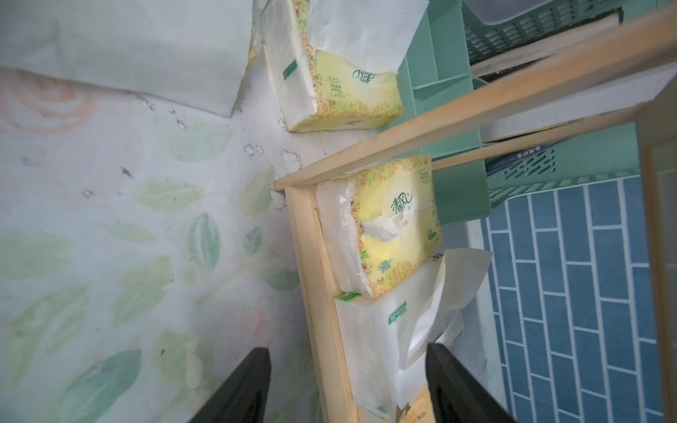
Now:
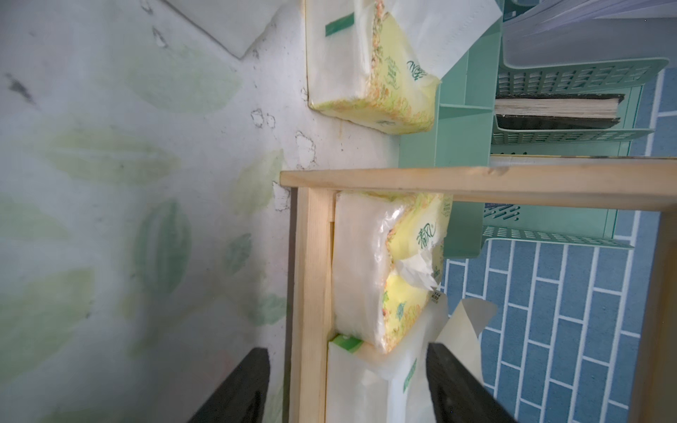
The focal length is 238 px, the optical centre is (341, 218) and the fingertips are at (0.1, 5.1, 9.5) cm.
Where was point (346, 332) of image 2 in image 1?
[347, 290]
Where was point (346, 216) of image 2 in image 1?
[323, 201]
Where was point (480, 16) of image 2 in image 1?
[412, 10]
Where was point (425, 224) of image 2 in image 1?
[399, 193]
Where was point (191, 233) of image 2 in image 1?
[219, 231]
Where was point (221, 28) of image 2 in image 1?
[212, 104]
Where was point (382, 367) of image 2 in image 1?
[369, 307]
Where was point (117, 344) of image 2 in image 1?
[189, 298]
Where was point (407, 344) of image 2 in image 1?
[395, 291]
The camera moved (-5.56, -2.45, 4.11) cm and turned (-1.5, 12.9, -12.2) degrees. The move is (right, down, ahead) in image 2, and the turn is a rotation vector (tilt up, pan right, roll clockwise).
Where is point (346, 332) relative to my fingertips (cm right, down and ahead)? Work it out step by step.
Match in image 1: (347, 290)
Lens distortion: small
With the camera's turn undone = (347, 290) rotated by (1.5, -12.9, 12.2) degrees = (278, 279)
Parallax in x = 278 − 346 = -68 px
Pixels from centre = 278 − 341 = -63 px
Depth = (focal length × move right − pixels from centre × move ahead) / parallax = (238 × (-5.56) − (-63) × 4.11) / (-68) = (-1323.28 − (-258.93)) / (-68) = -1064.35 / (-68) = 15.7 cm
Right of the camera ≈ 0.3 cm
Down from the camera ≈ 7.0 cm
Offset = (right, down, depth) − fingertips = (0.3, 7.0, 15.7) − (0.1, 5.1, 9.5) = (0.2, 1.9, 6.2) cm
Would closing now pinch that exact spot? no
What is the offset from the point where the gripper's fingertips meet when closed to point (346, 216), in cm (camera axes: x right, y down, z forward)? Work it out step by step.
Match in image 1: (323, 201)
Lens distortion: small
With the camera's turn undone = (323, 201) rotated by (1.5, -12.9, 12.2) degrees = (272, 184)
Parallax in x = 272 − 346 = -74 px
Pixels from centre = 272 − 341 = -69 px
Depth = (focal length × move right − pixels from centre × move ahead) / parallax = (238 × (-5.56) − (-69) × 4.11) / (-74) = (-1323.28 − (-283.59)) / (-74) = -1039.69 / (-74) = 14.0 cm
Right of the camera = (x − centre x) × depth / focal length = (346 − 341) × 14.0 / 238 = 0.3 cm
Down from the camera = (y − centre y) × depth / focal length = (216 − 218) × 14.0 / 238 = -0.1 cm
Offset = (right, down, depth) − fingertips = (0.3, -0.1, 14.0) − (0.1, 5.1, 9.5) = (0.2, -5.2, 4.5) cm
Would closing now pinch that exact spot? no
